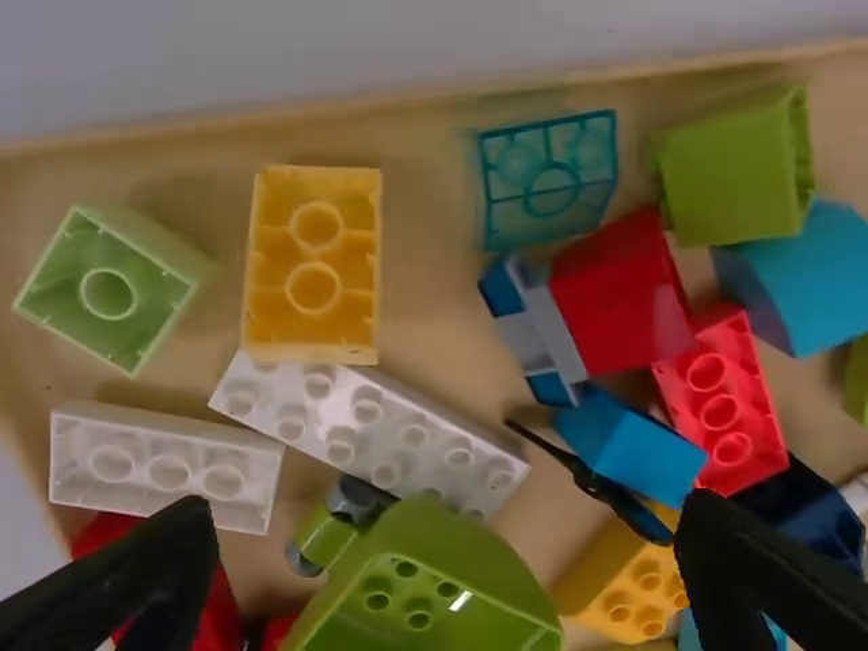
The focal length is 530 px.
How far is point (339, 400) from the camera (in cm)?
15.9
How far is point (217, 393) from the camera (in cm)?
15.5
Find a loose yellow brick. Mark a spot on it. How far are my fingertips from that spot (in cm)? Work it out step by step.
Where the fingertips would meet: at (448, 522), depth ≈ 9.5 cm
Loose yellow brick: at (312, 307), depth ≈ 12.9 cm
Ahead = object depth - fingertip depth = 12.9 - 9.5 = 3.4 cm
Right of the fingertips ≈ -3.3 cm
Down from the fingertips ≈ -4.0 cm
Straight-line distance = √(ahead² + right² + down²) = √(3.4² + (-3.3)² + (-4.0)²) = 6.2 cm
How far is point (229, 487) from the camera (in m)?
0.17
